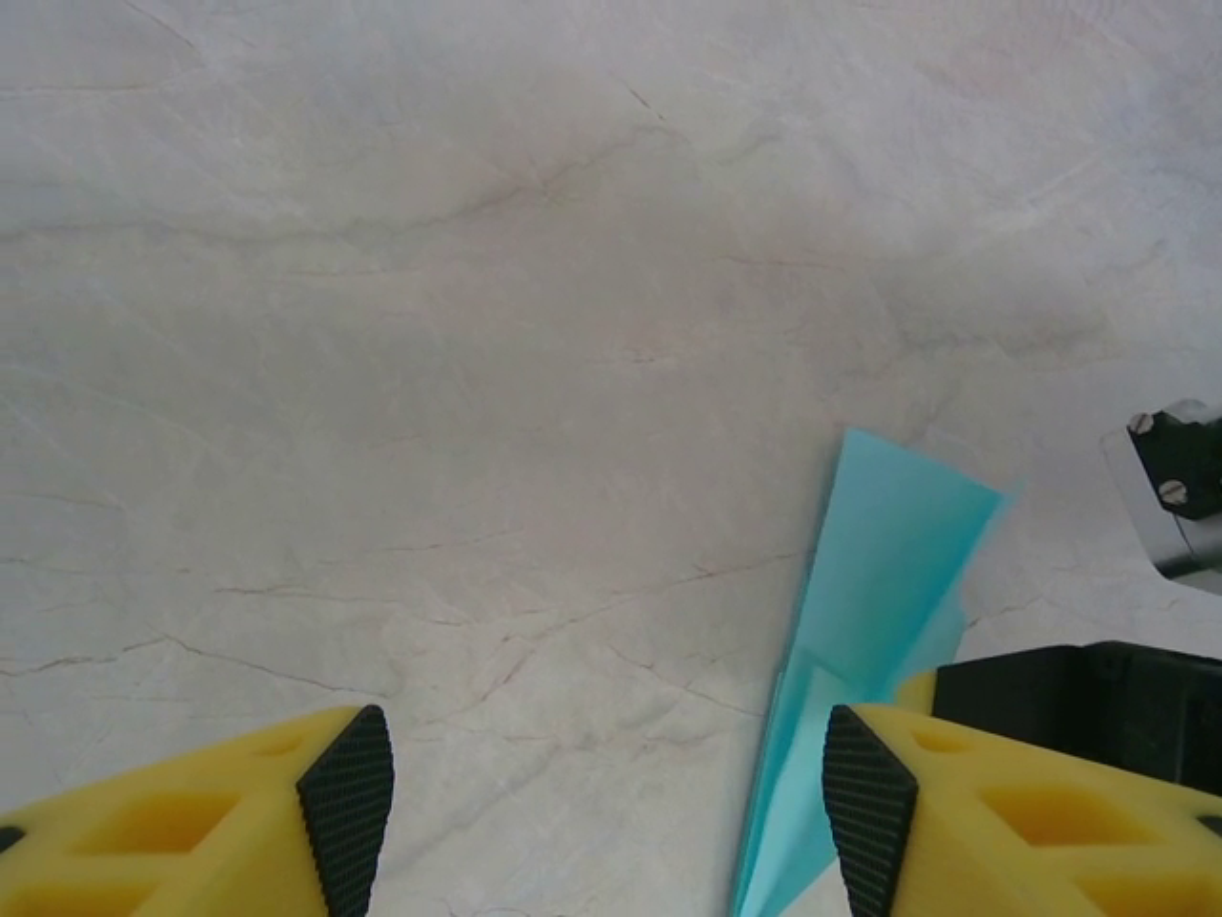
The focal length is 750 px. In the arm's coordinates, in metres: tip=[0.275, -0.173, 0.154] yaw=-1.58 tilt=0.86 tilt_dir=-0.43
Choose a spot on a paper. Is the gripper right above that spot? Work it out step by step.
Paper: at (881, 616)
Where the gripper would land: (396, 721)
Error right in the image ≈ 0.181 m
Error up in the image ≈ 0.035 m
Image right, in the arm's axes = (cos(yaw), sin(yaw)) = (cos(-1.58), sin(-1.58)) = (-0.009, -1.000)
Image up, in the arm's axes = (-sin(yaw), cos(yaw)) = (1.000, -0.009)
Move = error right · image right + error up · image up = 0.181 · (-0.009, -1.000) + 0.035 · (1.000, -0.009) = (0.033, -0.181) m
Goal = tip + move = (0.275, -0.173) + (0.033, -0.181) = (0.308, -0.354) m
Distance to move = √(0.033² + (-0.181)²) = 0.184 m
Lined up (within 0.02 m)? 0.184 ≥ 0.02, so no
